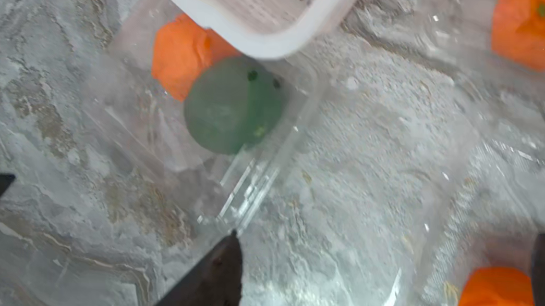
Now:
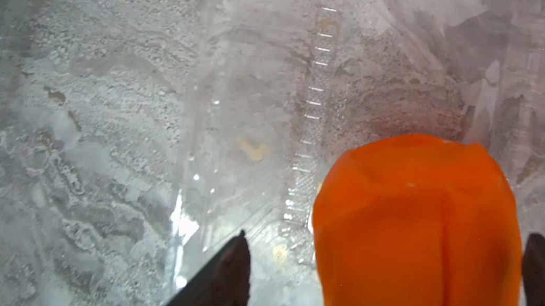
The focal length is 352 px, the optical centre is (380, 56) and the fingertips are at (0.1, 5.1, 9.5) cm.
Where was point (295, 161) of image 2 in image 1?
[435, 262]
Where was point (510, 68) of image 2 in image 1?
out of view
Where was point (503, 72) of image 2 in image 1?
out of view
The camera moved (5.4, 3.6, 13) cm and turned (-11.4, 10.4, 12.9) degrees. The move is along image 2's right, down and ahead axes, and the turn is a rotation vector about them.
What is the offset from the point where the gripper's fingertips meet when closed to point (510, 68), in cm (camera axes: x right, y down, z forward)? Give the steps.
In image 1: out of view, so can't triangulate
Depth: about 15.5 cm
Right of the camera = (x - centre x) * depth / focal length = (510 - 380) * 15.5 / 352 = 5.7 cm
Down from the camera = (y - centre y) * depth / focal length = (68 - 56) * 15.5 / 352 = 0.5 cm
Offset = (right, down, depth) - fingertips = (5.7, 0.5, 15.5) - (0.1, 5.1, 9.5) = (5.6, -4.6, 6.0) cm
Between the fingers? no
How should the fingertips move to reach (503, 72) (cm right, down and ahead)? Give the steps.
In image 1: out of view, so can't triangulate
Depth: about 15.5 cm
Right of the camera = (x - centre x) * depth / focal length = (503 - 380) * 15.5 / 352 = 5.4 cm
Down from the camera = (y - centre y) * depth / focal length = (72 - 56) * 15.5 / 352 = 0.7 cm
Offset = (right, down, depth) - fingertips = (5.4, 0.7, 15.5) - (0.1, 5.1, 9.5) = (5.3, -4.4, 6.0) cm
Between the fingers? no
